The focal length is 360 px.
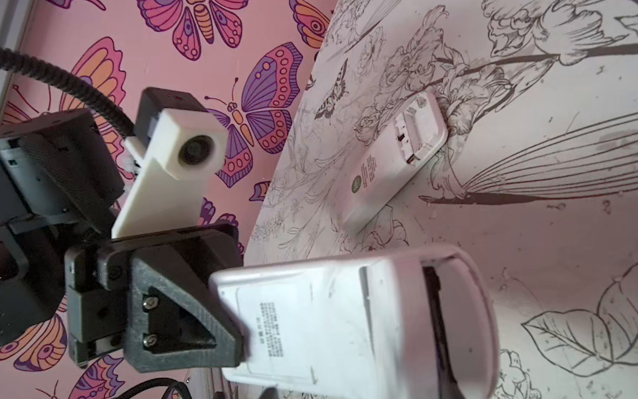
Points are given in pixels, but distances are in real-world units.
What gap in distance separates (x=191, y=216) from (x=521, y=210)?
20.1cm

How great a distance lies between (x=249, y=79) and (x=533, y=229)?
0.56 m

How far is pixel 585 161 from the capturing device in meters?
0.16

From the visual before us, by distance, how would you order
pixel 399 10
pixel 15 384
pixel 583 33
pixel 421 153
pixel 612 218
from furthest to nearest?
pixel 15 384
pixel 399 10
pixel 421 153
pixel 583 33
pixel 612 218

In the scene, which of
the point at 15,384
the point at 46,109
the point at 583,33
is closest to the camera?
the point at 583,33

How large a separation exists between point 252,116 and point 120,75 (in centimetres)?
20.2

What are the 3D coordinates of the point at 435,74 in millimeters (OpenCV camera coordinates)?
(99, -98, 297)

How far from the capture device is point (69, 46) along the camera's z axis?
56.7 centimetres

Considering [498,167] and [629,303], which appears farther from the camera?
[498,167]

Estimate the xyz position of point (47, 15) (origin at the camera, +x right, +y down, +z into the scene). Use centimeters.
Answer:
(-37.4, -24.0, 55.1)

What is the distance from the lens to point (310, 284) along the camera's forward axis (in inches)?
6.05

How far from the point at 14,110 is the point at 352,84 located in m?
0.48

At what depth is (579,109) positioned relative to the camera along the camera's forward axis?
174 mm

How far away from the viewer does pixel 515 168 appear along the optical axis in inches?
7.88

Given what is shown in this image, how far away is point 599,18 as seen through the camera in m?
0.18

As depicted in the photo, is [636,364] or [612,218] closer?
[636,364]

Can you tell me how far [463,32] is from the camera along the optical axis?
0.914 ft

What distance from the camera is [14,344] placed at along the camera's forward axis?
25.34 inches

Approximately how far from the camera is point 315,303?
152mm

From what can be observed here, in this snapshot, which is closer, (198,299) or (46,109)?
(198,299)

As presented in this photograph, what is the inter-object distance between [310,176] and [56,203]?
27.8 cm

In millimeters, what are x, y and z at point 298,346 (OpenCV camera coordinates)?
(-8, 60, 161)

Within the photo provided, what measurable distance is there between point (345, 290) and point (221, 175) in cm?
56.9
